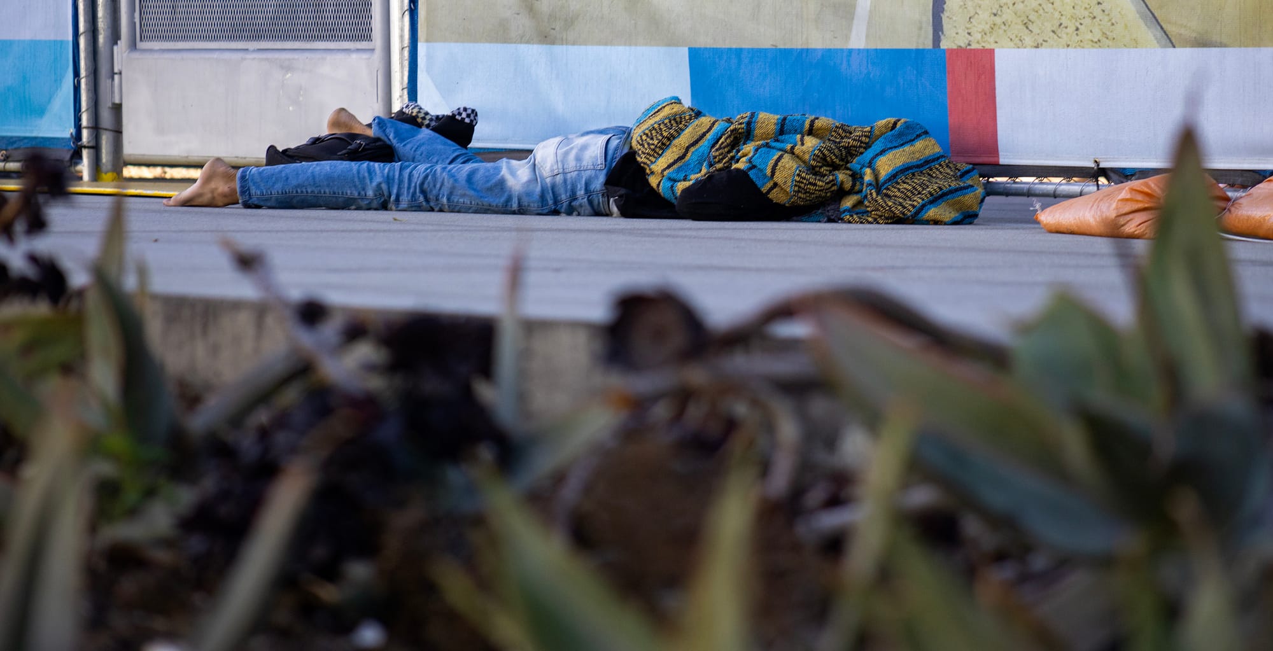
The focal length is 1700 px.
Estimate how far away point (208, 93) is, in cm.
480.8
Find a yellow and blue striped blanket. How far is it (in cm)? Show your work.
Location: (811, 163)
Opposite edges: (632, 135), (984, 191)
Size in the image = √((984 - 632)² + (191 - 135)²) = 356 px
Real size ≈ 72.0 cm
Depth = focal length · real size / size in the image = 1700 · 72.0 / 356 = 343.8 cm
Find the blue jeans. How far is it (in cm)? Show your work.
Location: (448, 178)
Opposite edges: (238, 186), (612, 167)
Size in the image = √((612 - 238)² + (186 - 167)²) = 374 px
Real size ≈ 79.6 cm
Depth = focal length · real size / size in the image = 1700 · 79.6 / 374 = 361.8 cm
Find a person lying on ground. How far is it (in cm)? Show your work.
Location: (635, 173)
Opposite edges: (170, 198), (972, 173)
Size in the image = √((972 - 170)² + (198 - 173)²) = 802 px
Real size ≈ 165.3 cm
Depth = focal length · real size / size in the image = 1700 · 165.3 / 802 = 350.4 cm
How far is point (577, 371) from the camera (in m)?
1.785
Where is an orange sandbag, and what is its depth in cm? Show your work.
Location: (1119, 210)
Opposite edges: (1040, 223), (1223, 192)
Size in the image = √((1223 - 1040)² + (223 - 192)²) = 186 px
Real size ≈ 31.8 cm
Depth = focal length · real size / size in the image = 1700 · 31.8 / 186 = 290.6 cm
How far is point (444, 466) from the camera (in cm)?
168.6
